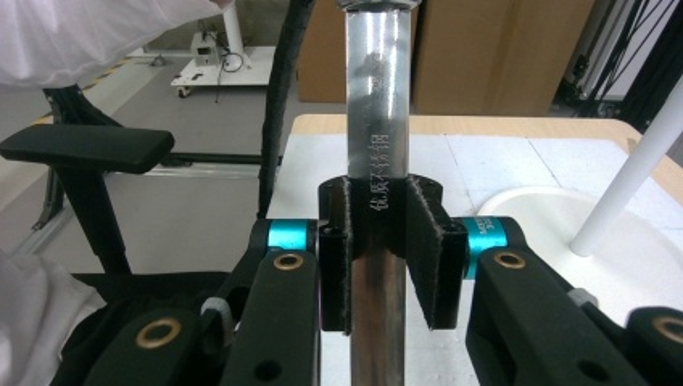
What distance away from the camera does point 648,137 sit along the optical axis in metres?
0.266

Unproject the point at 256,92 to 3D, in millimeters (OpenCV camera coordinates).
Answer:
(-524, -622, 2174)

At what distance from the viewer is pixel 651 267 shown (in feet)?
1.116

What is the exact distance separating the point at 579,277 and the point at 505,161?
0.211 m

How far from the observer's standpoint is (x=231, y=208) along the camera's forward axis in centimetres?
138.0

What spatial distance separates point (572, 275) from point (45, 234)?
160.0cm

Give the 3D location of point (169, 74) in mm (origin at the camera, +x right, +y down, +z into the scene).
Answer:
(-1177, -810, 2394)

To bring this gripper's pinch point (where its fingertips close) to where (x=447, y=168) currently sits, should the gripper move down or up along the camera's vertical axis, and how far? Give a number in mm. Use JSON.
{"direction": "up", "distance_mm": 40}

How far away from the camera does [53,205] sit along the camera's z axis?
133.5cm

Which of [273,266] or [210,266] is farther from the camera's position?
[210,266]

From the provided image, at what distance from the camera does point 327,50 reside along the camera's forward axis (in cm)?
189.3

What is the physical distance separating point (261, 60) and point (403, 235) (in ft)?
8.388

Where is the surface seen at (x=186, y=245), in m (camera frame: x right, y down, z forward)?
(-0.547, 0.187, 1.230)

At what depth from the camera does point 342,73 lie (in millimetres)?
1970

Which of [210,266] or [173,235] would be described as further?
[173,235]

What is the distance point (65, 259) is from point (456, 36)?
6.526 ft

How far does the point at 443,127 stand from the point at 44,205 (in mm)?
1512

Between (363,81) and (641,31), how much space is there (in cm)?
161.1

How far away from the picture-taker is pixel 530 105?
2059mm

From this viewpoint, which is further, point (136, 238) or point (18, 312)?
point (136, 238)

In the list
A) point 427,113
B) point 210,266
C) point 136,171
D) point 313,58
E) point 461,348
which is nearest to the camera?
point 461,348

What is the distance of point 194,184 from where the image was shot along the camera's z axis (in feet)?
4.886

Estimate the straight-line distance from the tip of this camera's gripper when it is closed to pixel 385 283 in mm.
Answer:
23

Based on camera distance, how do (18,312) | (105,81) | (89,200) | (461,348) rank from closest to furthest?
(461,348) < (18,312) < (89,200) < (105,81)

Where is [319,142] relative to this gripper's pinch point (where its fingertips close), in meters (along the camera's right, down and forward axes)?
(-0.042, -0.083, 0.425)

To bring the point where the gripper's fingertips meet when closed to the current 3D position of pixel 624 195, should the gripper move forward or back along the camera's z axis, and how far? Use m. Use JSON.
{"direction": "forward", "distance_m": 0.184}

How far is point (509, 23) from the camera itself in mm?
1787
